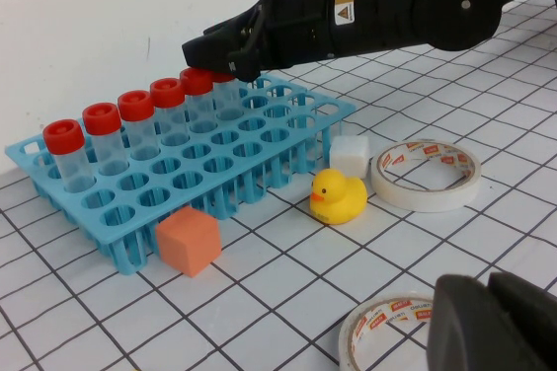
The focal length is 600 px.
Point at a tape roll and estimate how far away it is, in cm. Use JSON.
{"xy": [459, 194], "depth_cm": 48.9}
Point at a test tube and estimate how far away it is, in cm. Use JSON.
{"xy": [64, 140], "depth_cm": 44.9}
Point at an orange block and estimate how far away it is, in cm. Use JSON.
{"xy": [190, 244], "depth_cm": 43.7}
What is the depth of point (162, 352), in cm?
39.2
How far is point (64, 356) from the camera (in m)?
0.397
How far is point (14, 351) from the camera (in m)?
0.405
